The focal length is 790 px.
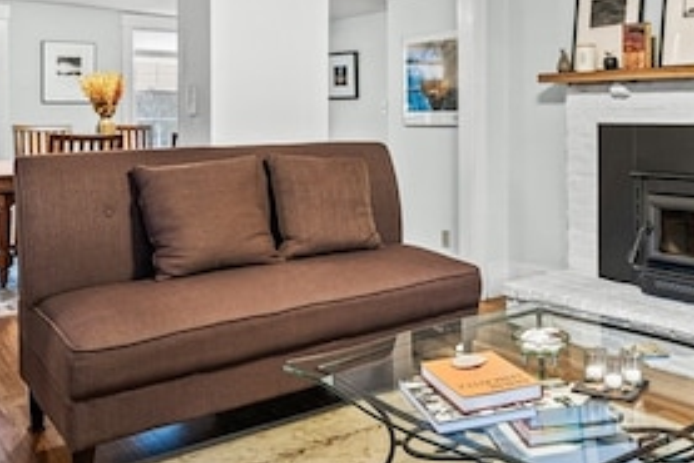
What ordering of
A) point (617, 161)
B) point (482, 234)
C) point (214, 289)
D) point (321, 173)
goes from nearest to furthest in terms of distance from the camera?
point (214, 289) < point (321, 173) < point (617, 161) < point (482, 234)

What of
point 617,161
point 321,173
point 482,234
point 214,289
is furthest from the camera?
point 482,234

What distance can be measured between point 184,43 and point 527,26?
214 cm

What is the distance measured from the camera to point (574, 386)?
200 cm

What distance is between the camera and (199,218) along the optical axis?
3.07m

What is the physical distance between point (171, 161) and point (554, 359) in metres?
1.81

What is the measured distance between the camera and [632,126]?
4041mm

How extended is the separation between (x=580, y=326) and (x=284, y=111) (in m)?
1.90

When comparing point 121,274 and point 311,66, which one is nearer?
point 121,274

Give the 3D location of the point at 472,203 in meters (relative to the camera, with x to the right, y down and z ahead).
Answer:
(0.83, -0.19, 5.10)

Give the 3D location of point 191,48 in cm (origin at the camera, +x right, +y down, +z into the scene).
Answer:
(-73, -88, 380)

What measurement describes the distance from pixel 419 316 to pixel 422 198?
3071 millimetres

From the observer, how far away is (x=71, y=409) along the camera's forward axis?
254 centimetres

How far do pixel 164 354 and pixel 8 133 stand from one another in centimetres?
553

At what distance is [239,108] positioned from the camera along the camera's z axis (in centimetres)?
373

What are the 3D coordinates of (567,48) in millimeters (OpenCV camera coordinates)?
(1310, -1084, 4462)

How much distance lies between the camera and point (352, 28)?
302 inches

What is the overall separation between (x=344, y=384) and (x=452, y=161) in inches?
150

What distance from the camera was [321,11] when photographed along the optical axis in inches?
153

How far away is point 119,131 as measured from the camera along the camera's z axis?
5.96 metres

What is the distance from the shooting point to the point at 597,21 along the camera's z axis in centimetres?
422

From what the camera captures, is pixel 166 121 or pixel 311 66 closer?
pixel 311 66

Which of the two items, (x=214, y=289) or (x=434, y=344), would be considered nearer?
(x=434, y=344)
